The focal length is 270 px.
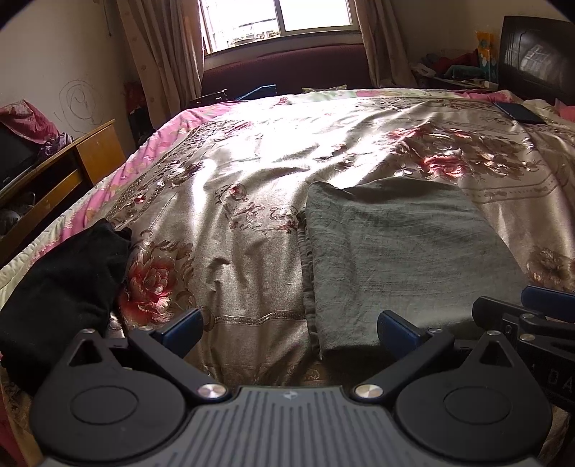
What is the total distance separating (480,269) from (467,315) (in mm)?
58

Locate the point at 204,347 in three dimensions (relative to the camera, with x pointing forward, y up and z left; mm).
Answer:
(219, -88, 76)

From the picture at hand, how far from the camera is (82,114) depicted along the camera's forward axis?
134.3 centimetres

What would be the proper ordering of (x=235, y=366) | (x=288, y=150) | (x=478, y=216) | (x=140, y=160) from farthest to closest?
(x=140, y=160)
(x=288, y=150)
(x=478, y=216)
(x=235, y=366)

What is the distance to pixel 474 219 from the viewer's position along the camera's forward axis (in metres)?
0.225

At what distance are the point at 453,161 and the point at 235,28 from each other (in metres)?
2.497

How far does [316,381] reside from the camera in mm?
184

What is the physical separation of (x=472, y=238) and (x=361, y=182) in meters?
0.182

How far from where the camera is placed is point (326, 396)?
59 mm

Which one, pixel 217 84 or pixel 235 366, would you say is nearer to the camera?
pixel 235 366

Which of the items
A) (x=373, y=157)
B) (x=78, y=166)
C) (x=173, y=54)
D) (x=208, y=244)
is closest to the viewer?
(x=208, y=244)

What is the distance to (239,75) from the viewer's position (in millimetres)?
1819

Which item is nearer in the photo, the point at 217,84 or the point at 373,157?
the point at 373,157

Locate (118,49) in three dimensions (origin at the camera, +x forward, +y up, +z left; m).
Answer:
(1.524, 1.813, 1.557)

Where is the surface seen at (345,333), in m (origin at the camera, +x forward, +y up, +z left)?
(0.150, -0.049, -0.033)

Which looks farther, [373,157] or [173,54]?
[173,54]

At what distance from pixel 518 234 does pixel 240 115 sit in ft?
3.057

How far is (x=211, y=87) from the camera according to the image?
1.861 metres

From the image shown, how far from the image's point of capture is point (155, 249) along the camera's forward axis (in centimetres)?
31.5

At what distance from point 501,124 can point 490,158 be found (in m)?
0.320

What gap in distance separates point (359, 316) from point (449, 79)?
2.076 meters

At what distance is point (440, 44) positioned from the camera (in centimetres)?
149.0

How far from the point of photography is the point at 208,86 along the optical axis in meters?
1.859
